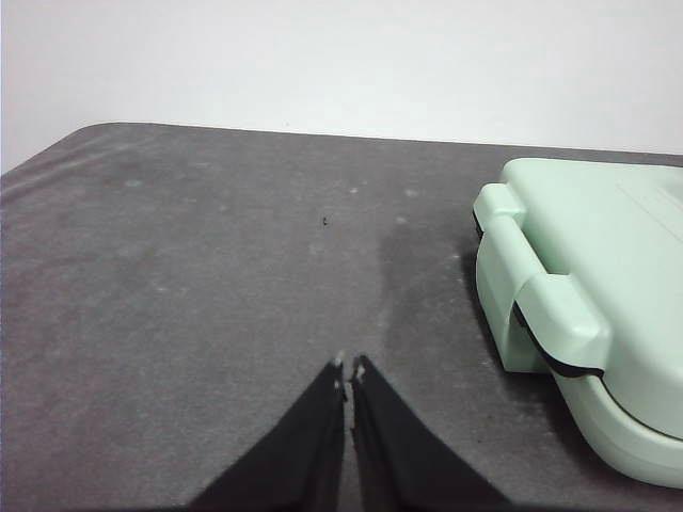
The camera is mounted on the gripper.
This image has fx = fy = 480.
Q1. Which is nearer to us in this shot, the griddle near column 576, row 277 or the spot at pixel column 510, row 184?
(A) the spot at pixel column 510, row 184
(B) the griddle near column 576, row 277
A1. (B) the griddle near column 576, row 277

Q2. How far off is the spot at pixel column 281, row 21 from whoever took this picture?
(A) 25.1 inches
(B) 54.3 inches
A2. (A) 25.1 inches

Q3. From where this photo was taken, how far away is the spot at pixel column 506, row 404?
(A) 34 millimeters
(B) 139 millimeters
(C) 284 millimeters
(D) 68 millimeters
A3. (C) 284 millimeters

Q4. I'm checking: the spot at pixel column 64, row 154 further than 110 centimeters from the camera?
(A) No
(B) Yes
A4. (A) No

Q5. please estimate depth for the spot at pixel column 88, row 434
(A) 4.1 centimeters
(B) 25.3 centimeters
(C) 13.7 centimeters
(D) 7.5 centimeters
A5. (B) 25.3 centimeters

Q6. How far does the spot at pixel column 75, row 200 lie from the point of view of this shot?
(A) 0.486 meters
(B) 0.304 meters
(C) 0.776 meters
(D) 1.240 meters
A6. (A) 0.486 meters

